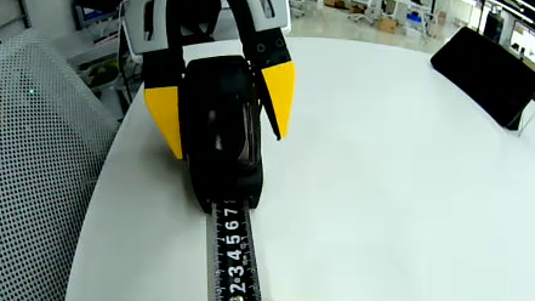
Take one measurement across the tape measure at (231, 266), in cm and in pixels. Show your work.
Real span ≈ 2.2 cm
Endpoints: (215, 267), (255, 265)
Apparent span = √((255 − 215)² + (267 − 265)²) = 40 px
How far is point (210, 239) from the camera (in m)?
0.159
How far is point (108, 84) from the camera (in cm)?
119.8
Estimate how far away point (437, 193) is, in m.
0.172
